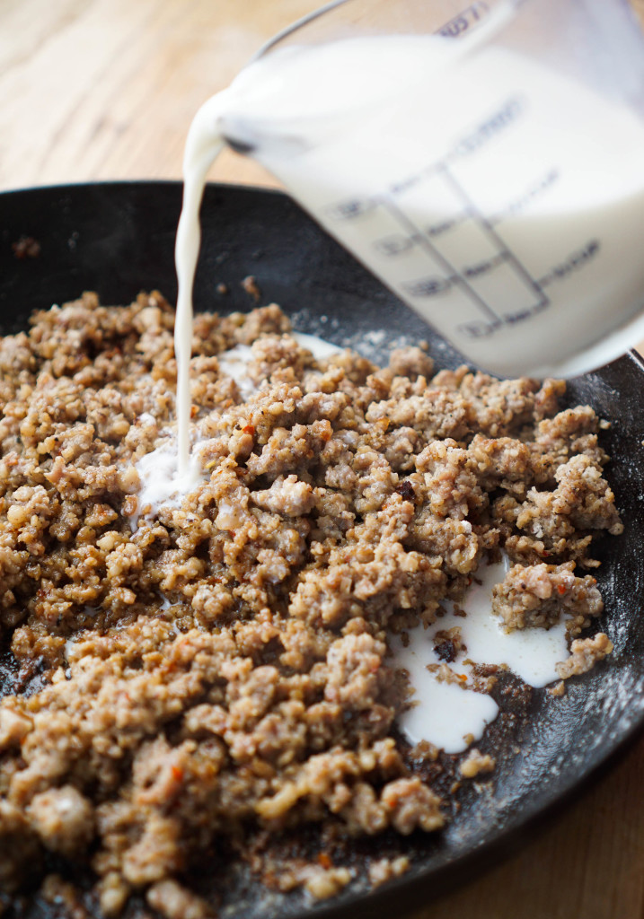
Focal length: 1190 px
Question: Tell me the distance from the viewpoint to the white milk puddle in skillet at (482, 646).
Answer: 0.421 metres.

